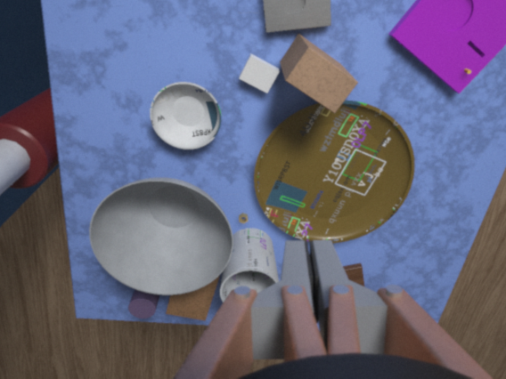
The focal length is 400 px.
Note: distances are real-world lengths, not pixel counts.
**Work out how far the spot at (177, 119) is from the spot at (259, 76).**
11.9 centimeters

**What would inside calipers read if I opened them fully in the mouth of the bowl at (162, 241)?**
16.9 centimeters

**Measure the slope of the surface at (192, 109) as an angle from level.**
0 deg

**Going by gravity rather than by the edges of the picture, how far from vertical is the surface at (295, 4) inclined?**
90 deg

